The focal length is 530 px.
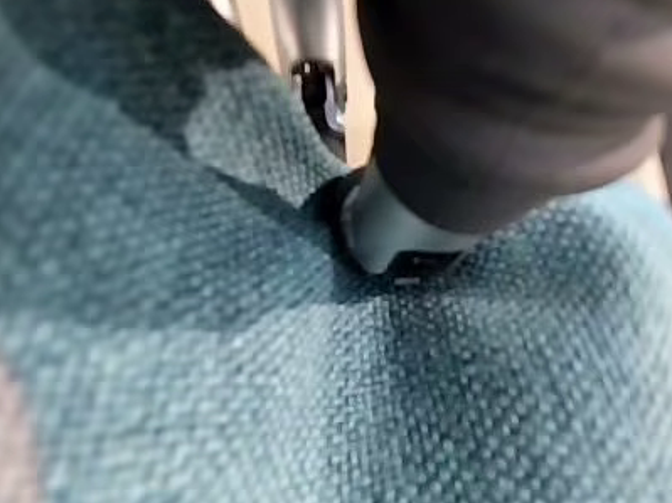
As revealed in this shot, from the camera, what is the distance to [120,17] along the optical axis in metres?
0.104

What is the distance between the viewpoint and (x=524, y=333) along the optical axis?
0.096m

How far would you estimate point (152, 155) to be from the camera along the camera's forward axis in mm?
99

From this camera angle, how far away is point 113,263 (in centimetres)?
8.7

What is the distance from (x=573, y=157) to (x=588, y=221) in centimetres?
4.3

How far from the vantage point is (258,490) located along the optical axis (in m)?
0.085

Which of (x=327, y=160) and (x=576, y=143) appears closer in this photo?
(x=576, y=143)

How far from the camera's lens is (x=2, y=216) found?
82 mm

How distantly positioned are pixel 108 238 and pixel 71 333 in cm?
1.7

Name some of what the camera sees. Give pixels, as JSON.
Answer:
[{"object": "teal cushion", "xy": [329, 483]}]

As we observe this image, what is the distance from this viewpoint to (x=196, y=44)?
110mm

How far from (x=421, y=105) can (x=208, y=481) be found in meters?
0.064

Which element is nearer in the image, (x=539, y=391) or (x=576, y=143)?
(x=576, y=143)

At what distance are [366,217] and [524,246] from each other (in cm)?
3.3

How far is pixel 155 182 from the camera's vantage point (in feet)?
0.318

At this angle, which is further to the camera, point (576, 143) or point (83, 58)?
point (83, 58)

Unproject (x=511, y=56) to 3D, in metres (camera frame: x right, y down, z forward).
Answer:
(0.018, -0.020, 0.055)

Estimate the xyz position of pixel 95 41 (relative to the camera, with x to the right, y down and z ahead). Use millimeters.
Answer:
(-43, -38, 100)
